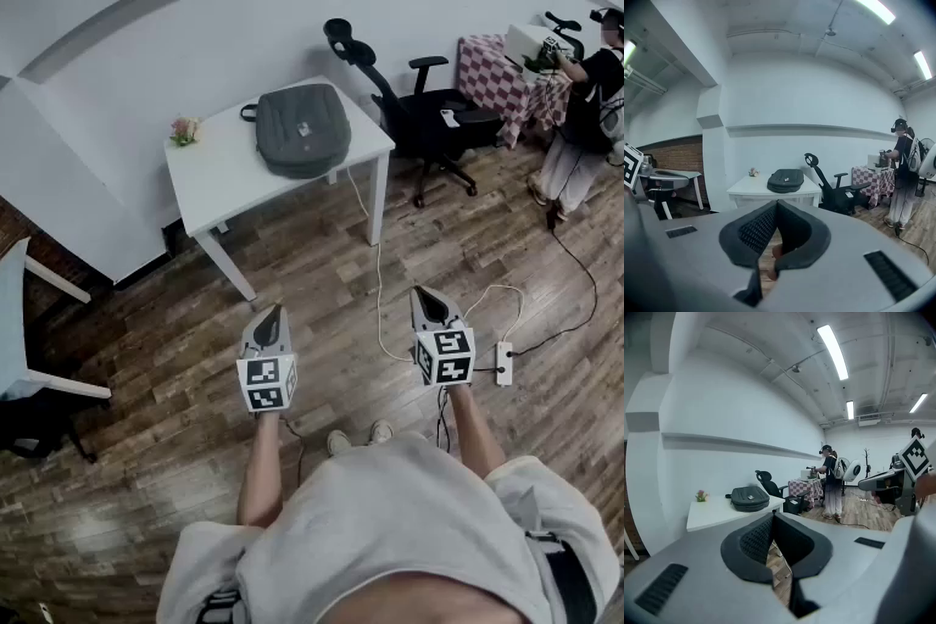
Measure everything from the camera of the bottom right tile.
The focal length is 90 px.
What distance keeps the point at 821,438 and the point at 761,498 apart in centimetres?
455.6

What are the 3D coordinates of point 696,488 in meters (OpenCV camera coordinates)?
(-1.035, 0.250, 0.874)

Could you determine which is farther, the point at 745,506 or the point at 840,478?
the point at 840,478

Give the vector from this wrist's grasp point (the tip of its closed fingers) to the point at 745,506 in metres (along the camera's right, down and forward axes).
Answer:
(-0.249, 0.228, 0.509)

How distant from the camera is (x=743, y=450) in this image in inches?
55.44

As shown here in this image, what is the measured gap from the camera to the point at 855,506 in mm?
2007

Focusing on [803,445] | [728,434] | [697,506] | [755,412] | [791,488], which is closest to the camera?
[697,506]

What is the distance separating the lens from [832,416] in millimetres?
3672

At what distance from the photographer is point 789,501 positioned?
5.525ft

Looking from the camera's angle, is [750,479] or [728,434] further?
[750,479]

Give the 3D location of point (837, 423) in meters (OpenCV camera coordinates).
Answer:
(2.992, -2.286, 4.164)

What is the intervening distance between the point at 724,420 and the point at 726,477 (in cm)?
78.3

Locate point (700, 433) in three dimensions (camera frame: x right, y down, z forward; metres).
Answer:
(-0.905, -0.404, 0.814)

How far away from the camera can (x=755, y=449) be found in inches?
62.74

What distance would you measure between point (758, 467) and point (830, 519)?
180.2 centimetres

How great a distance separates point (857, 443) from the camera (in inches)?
147.96

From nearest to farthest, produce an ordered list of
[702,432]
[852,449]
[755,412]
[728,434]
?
[702,432] < [728,434] < [755,412] < [852,449]

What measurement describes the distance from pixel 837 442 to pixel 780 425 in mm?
3955

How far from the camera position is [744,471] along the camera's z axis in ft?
4.645

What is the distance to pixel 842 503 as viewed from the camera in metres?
2.338

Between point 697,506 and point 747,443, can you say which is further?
point 747,443

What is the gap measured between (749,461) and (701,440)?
31.49 inches

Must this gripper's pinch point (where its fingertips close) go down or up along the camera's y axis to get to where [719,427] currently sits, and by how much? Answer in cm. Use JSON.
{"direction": "up", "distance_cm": 58.7}

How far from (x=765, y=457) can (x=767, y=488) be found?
0.688m

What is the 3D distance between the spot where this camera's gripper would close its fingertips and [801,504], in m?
1.401

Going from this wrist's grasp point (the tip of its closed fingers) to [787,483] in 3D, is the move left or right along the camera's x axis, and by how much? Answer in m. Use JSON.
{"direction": "right", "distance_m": 0.194}

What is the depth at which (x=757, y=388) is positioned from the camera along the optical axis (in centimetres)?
144.5
